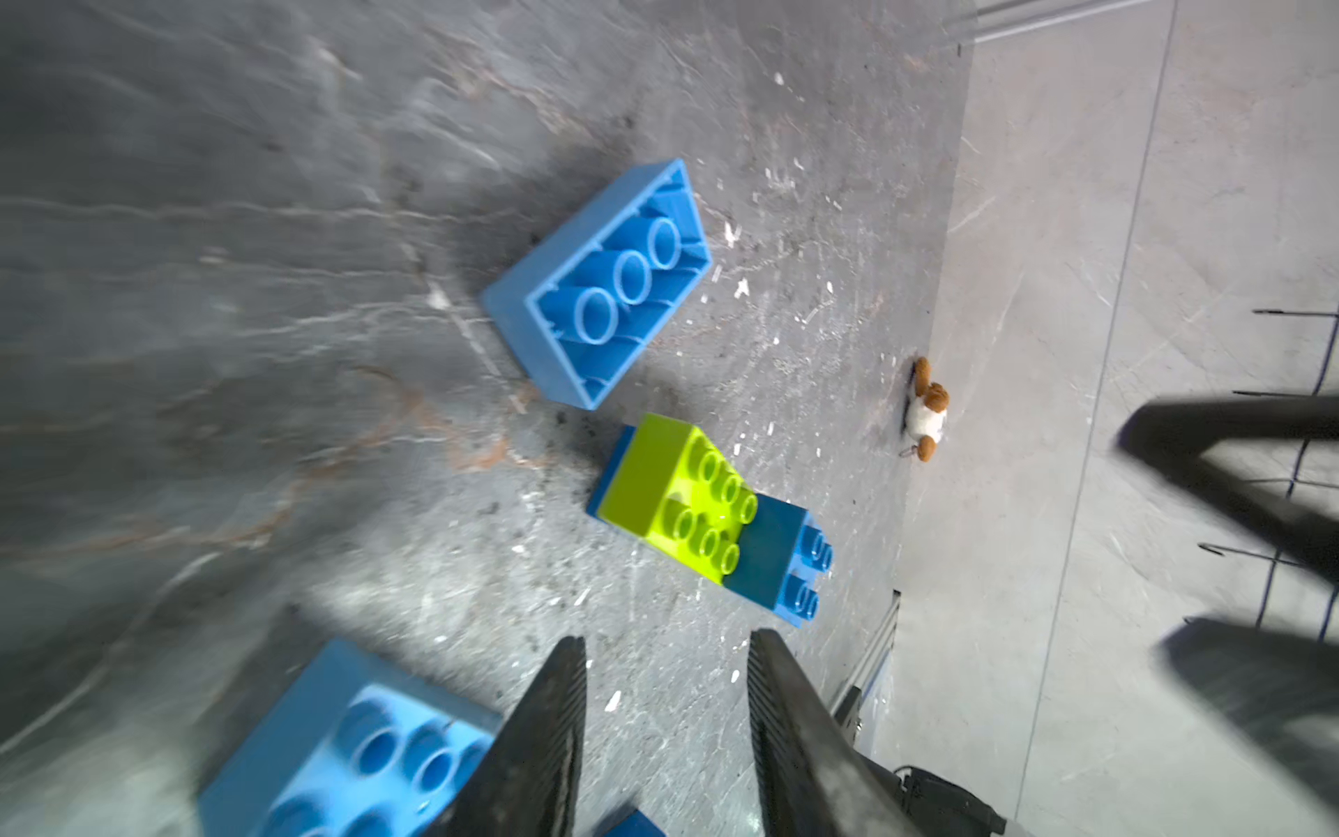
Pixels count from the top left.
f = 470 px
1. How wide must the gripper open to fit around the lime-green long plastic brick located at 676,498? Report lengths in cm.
About 3.0 cm
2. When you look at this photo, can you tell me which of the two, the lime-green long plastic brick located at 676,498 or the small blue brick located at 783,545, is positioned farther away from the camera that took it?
The small blue brick
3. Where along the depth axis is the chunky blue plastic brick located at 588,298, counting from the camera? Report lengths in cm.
About 11.2 cm
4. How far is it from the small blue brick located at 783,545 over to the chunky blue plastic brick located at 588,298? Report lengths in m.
About 0.095 m
